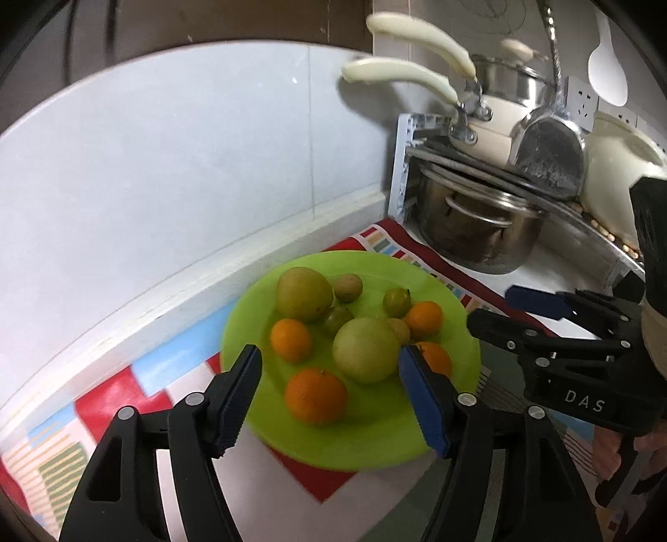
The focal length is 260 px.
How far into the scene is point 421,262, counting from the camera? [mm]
301
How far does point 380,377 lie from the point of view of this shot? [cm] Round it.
17
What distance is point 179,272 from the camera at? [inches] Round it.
8
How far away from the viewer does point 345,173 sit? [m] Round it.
0.29
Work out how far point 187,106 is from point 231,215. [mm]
108
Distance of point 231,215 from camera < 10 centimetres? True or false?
false
